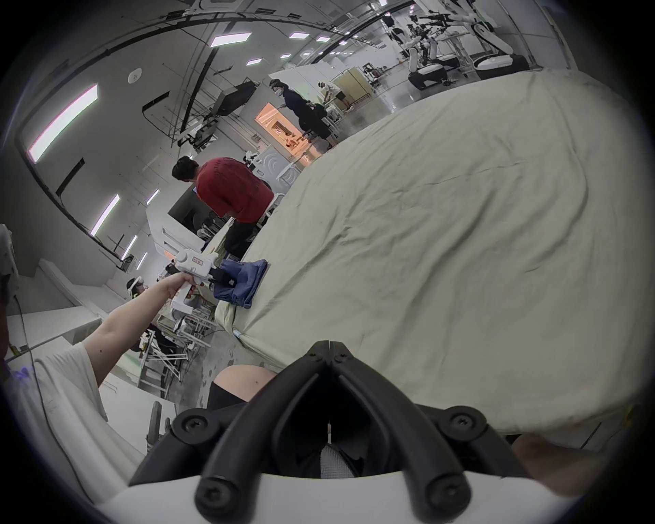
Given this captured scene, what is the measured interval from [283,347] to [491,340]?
33.5 cm

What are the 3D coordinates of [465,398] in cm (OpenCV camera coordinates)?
(13.4, 13.3, 12.5)

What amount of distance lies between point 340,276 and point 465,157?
0.36 meters

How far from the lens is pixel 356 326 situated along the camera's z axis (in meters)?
0.27

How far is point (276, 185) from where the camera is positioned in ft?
8.52

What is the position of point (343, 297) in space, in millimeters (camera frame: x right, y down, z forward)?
(26, 60, 320)

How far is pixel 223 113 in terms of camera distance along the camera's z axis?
4909mm

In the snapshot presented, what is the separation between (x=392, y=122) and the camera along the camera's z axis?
695 millimetres

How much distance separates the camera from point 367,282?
303 mm

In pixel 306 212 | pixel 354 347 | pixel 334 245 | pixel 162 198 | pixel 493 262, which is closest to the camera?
pixel 493 262

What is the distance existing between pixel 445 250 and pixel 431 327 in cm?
10.8

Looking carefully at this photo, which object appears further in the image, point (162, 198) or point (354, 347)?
point (162, 198)

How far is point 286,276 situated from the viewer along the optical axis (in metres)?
0.50

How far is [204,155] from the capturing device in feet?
18.48

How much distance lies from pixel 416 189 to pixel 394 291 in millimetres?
223

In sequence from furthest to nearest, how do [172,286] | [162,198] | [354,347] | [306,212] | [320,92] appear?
[320,92], [162,198], [306,212], [172,286], [354,347]

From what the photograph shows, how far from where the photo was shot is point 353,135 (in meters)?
0.96

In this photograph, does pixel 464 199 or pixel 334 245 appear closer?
pixel 464 199

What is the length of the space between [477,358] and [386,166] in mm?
494

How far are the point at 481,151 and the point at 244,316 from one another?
738 mm

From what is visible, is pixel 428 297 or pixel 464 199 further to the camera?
pixel 464 199

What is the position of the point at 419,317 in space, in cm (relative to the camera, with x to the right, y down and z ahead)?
(11.1, 6.7, 21.2)

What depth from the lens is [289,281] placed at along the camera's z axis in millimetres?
470
